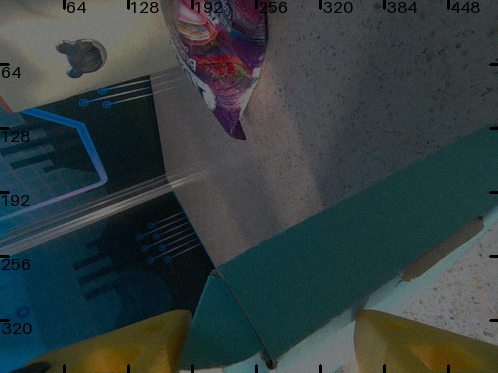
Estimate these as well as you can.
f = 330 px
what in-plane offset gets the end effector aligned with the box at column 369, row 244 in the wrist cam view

2.7 cm to the right, 2.0 cm up

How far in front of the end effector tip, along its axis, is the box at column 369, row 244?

1.2 cm

